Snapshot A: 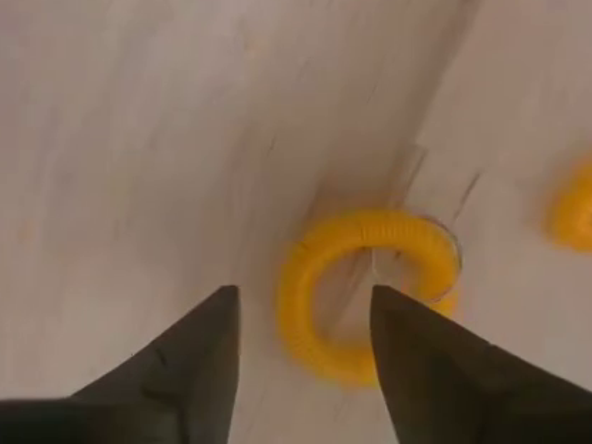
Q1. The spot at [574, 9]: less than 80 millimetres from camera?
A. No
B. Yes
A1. A. No

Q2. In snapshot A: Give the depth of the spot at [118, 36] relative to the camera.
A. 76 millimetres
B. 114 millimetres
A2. B. 114 millimetres

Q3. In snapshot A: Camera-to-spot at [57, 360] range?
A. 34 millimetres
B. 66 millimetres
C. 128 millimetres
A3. C. 128 millimetres

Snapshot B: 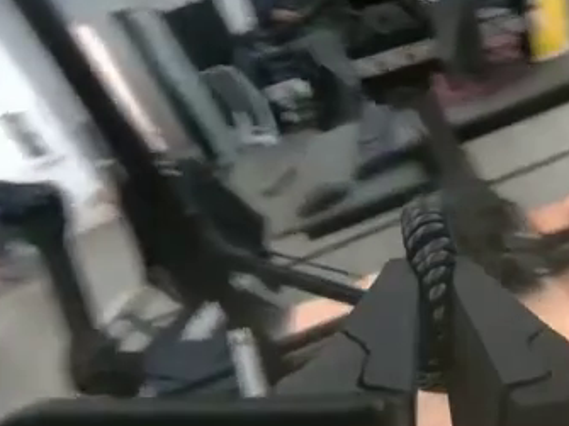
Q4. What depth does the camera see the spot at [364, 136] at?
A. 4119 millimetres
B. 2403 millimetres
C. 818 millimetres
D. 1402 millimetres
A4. D. 1402 millimetres

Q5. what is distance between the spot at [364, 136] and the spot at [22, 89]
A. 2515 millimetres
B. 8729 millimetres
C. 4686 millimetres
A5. C. 4686 millimetres

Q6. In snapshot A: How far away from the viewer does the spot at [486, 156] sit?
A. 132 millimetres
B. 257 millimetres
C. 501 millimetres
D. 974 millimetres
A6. A. 132 millimetres

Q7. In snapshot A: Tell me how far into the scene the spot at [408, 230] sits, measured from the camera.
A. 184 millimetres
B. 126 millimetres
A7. B. 126 millimetres

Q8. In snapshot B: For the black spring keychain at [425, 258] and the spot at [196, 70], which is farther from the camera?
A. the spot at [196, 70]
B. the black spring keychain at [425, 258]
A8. A. the spot at [196, 70]

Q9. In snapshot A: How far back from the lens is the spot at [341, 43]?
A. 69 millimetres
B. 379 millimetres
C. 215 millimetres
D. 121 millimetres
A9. D. 121 millimetres

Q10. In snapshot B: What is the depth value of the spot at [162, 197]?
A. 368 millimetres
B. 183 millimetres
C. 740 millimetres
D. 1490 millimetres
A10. C. 740 millimetres

